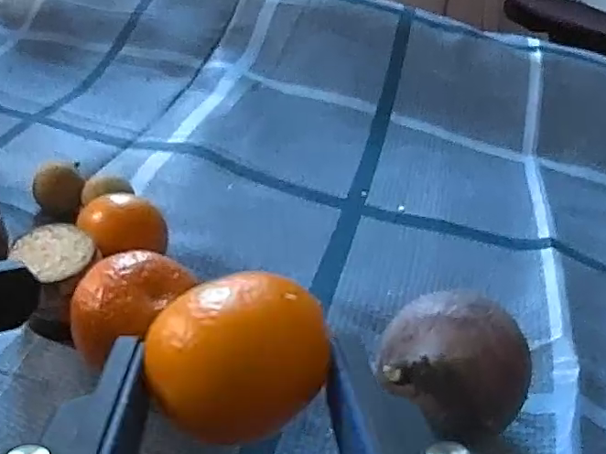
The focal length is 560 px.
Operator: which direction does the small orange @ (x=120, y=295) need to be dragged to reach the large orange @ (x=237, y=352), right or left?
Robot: right
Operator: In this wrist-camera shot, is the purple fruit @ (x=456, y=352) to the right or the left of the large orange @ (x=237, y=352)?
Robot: right
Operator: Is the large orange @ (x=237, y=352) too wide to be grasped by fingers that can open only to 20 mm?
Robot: Yes
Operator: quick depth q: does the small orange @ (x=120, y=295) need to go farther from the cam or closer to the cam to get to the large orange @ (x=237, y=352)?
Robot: closer
